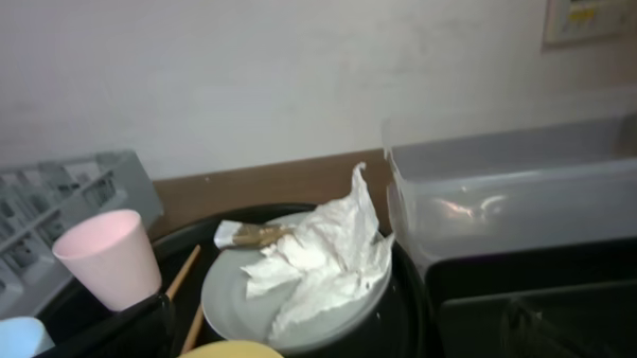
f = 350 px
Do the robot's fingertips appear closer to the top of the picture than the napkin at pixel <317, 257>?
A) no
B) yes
A
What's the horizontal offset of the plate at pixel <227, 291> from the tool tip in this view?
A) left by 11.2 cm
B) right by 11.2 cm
A
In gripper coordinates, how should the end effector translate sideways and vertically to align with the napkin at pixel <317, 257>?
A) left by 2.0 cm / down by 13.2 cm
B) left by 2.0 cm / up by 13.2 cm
A
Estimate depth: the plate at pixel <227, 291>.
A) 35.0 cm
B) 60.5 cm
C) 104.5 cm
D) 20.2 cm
A
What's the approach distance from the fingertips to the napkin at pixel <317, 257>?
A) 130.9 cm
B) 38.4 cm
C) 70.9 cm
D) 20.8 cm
D
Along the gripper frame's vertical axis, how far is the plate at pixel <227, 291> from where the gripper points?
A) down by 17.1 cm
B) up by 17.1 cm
A
